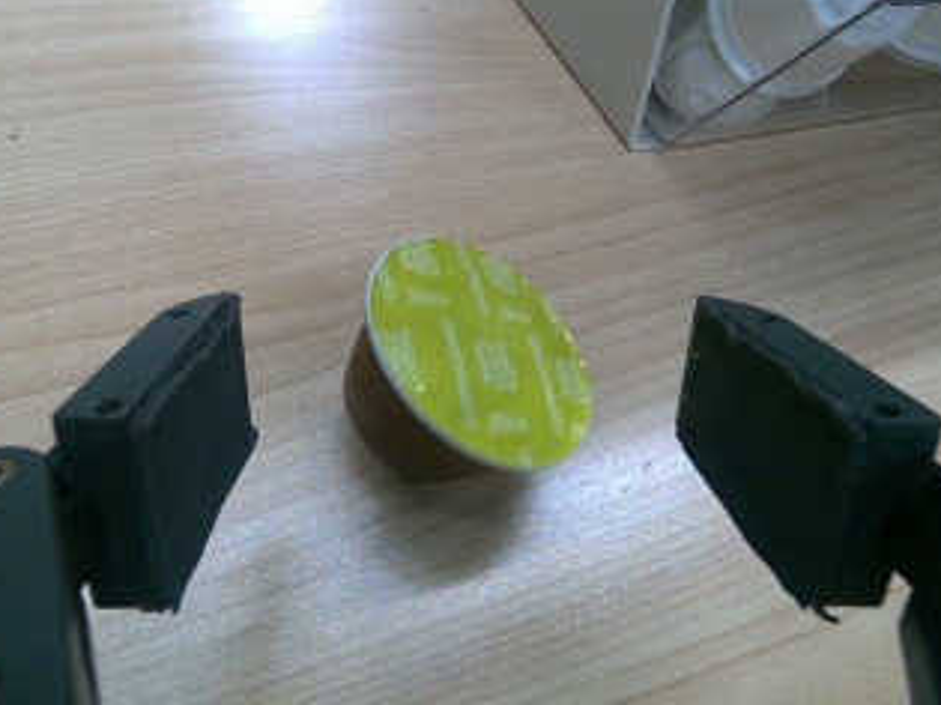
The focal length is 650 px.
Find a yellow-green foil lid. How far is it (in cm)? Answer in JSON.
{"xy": [473, 348], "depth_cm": 12.5}
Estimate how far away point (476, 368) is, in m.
0.12
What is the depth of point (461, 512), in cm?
14.5
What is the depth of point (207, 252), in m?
0.18
